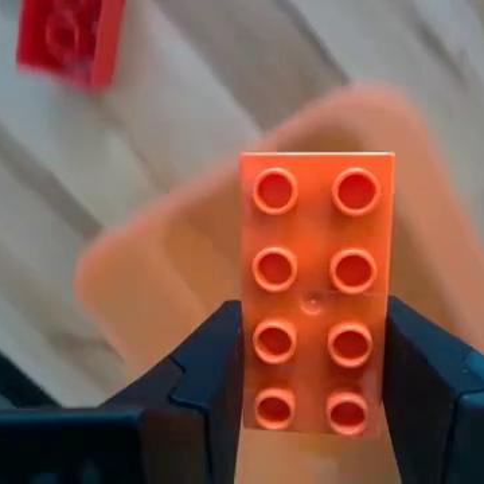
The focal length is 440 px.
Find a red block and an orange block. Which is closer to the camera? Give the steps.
Red block: at (69, 27), depth ≈ 16.7 cm
Orange block: at (316, 219), depth ≈ 8.8 cm
Comparison: 8.8 < 16.7
Closer: orange block
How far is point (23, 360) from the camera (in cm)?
23.6
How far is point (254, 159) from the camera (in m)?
0.087
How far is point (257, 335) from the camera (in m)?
0.090
